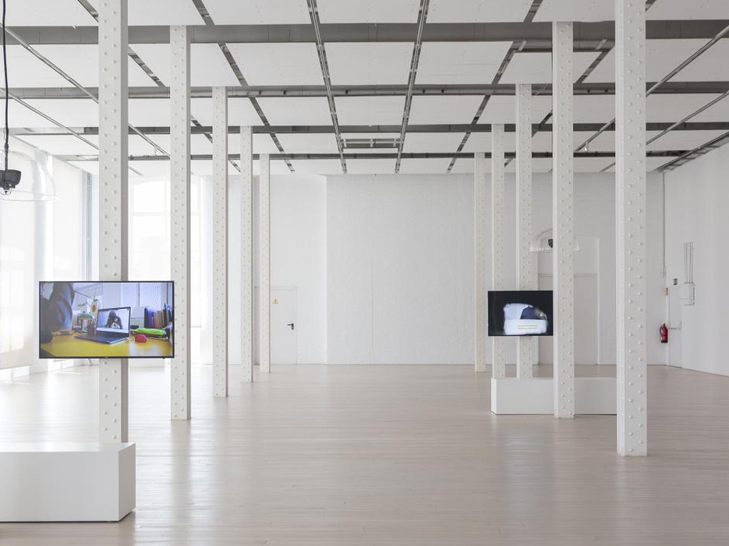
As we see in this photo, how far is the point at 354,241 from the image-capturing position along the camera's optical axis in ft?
79.0

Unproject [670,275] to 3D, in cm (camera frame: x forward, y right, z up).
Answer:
(2257, 888, -7)

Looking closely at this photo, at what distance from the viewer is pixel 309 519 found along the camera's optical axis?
5849mm

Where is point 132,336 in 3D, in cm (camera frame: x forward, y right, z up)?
(661, -196, -54)

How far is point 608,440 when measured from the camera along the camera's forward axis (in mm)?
9254

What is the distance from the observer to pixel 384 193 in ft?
79.1

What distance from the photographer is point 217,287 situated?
47.9 feet

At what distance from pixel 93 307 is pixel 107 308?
134mm

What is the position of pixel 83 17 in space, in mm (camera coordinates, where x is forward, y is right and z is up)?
(10721, -3825, 3475)

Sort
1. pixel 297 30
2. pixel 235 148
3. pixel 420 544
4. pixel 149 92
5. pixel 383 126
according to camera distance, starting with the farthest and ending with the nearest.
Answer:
pixel 235 148
pixel 383 126
pixel 149 92
pixel 297 30
pixel 420 544

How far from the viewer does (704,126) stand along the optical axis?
1733cm

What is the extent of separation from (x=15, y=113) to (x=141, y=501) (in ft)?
39.9

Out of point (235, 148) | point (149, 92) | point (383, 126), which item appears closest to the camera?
point (149, 92)

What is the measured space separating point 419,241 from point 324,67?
1148 cm

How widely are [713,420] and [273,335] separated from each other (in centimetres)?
1549

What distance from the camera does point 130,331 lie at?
6613mm

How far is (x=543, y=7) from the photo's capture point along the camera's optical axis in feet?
34.4

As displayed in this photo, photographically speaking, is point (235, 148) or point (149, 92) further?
point (235, 148)

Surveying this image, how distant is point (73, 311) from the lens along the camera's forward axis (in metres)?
6.66

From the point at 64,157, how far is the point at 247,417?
42.7 feet

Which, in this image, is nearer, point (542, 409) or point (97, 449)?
point (97, 449)

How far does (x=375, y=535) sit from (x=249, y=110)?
1226 centimetres

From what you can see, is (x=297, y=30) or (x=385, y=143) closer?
(x=297, y=30)
